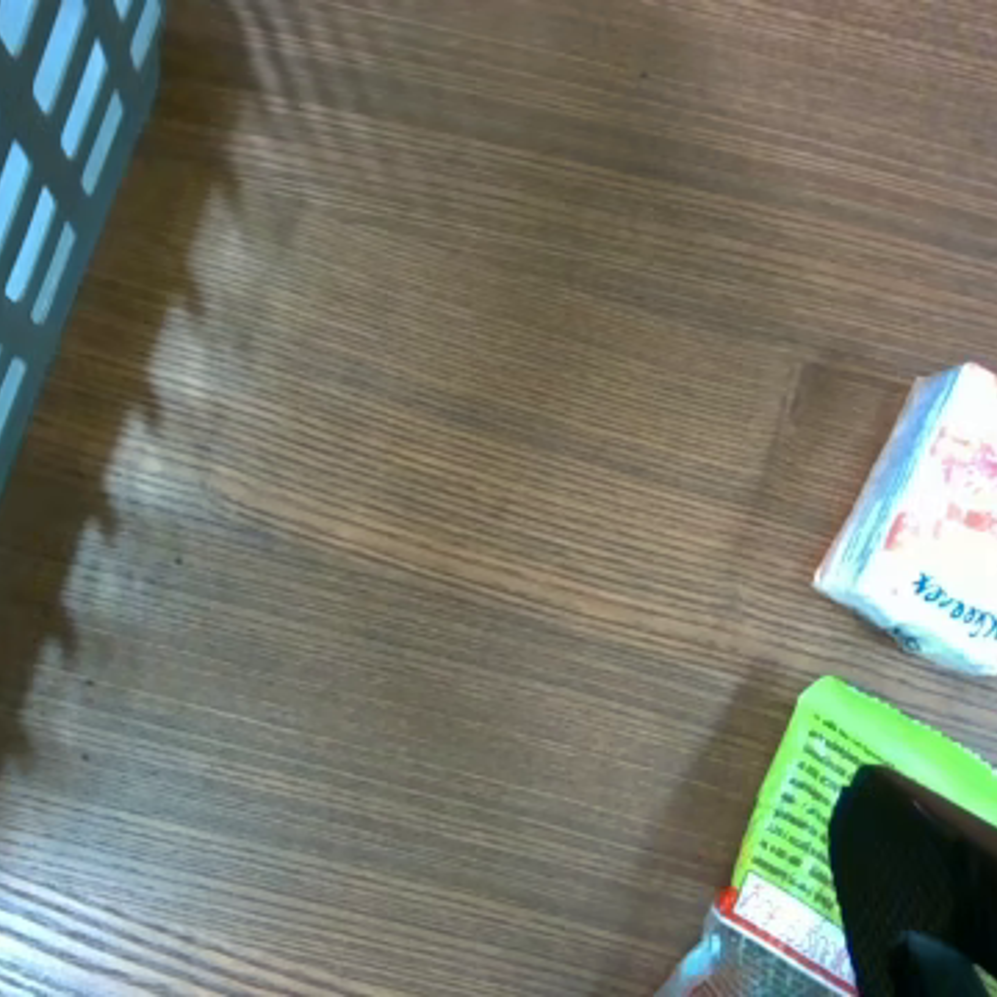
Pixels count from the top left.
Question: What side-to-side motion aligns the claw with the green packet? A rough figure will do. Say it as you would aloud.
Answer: right thirteen centimetres

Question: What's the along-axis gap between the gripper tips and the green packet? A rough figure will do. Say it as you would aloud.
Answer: twelve centimetres

